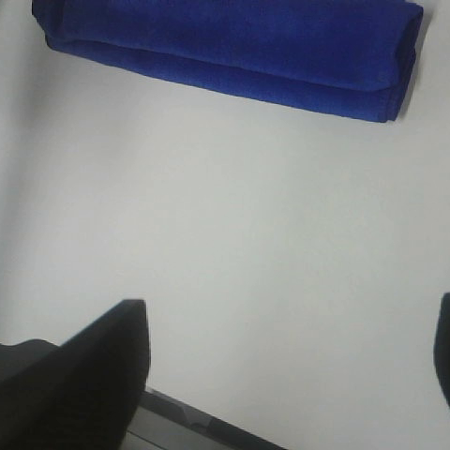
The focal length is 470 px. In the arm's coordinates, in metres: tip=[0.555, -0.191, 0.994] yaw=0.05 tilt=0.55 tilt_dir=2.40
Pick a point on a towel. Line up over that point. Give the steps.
Towel: at (331, 56)
Going straight down, the gripper lands at: (413, 256)
Error right in the picture ~ -0.052 m
Error up in the picture ~ 0.144 m
Picture right, in the arm's axes = (cos(yaw), sin(yaw)) = (cos(0.05), sin(0.05)) = (0.999, 0.050)
Picture up, in the arm's axes = (-sin(yaw), cos(yaw)) = (-0.050, 0.999)
Move = error right * picture right + error up * picture up = -0.052 * (0.999, 0.050) + 0.144 * (-0.050, 0.999) = (-0.059, 0.141) m
New position = tip + move = (0.555, -0.191) + (-0.059, 0.141) = (0.496, -0.050) m
Length of the move = sqrt((-0.059)**2 + 0.141**2) = 0.153 m
Lined up to begin with (within 0.02 m)? 0.153 >= 0.02, so no
